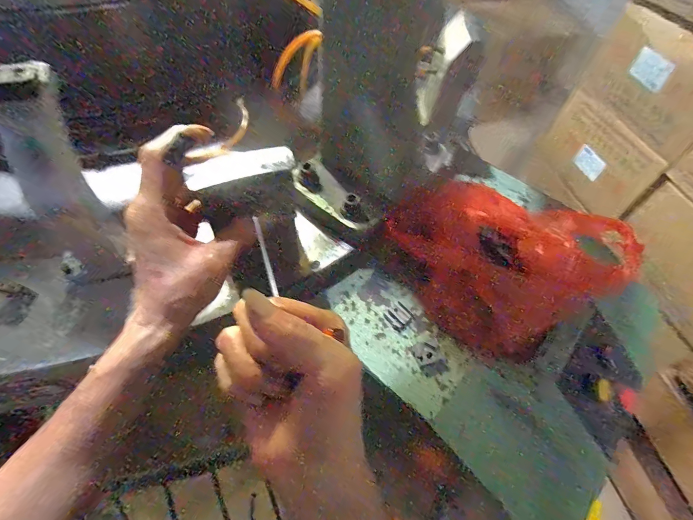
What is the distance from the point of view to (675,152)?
41.24 inches

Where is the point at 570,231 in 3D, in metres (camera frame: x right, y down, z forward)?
(0.262, -0.033, 0.415)

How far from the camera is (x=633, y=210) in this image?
1167 mm

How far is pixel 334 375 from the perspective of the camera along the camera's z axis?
191mm

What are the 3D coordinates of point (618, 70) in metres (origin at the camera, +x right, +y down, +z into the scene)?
(0.900, -0.626, 1.179)

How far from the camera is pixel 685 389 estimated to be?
1.098m

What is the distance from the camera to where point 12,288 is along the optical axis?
334 millimetres

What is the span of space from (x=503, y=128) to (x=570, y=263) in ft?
7.190

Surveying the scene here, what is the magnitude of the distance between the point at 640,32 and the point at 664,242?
652 mm

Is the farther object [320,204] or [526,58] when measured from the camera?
[526,58]

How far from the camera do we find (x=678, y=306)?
3.594 feet

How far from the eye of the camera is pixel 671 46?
3.339 feet

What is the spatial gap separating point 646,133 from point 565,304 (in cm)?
112.6

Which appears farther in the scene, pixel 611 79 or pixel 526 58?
pixel 526 58

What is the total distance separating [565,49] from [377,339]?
86.49 inches

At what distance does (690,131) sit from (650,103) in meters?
0.160

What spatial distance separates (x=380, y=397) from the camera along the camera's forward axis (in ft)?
1.101

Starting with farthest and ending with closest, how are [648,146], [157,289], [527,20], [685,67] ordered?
[527,20]
[648,146]
[685,67]
[157,289]

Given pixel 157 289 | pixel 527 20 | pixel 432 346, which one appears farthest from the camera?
pixel 527 20

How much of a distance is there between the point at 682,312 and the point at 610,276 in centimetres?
102.3

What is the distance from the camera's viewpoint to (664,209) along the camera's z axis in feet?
3.560

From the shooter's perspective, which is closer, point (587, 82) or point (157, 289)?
point (157, 289)

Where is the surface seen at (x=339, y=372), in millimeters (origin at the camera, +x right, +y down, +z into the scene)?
(-4, 60, 191)
